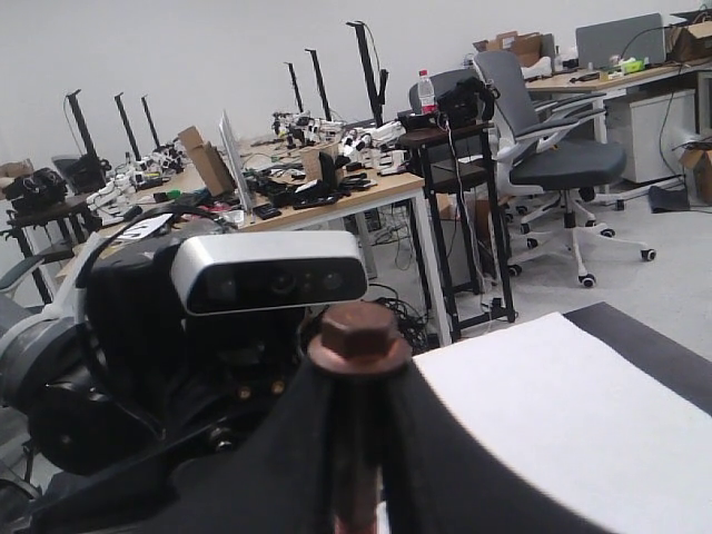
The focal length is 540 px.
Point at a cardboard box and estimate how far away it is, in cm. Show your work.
Position in the image: (693, 39)
Edges: (690, 26), (690, 59)
Size in the image = 59 - 26 = 33 px
Actual size ≈ 18.5 cm
Distance from the camera = focal length × actual size / size in the image = 540 × 18.5 / 33 = 302.7 cm
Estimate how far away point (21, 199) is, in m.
2.491
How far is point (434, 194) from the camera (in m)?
2.081
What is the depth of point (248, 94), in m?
4.034
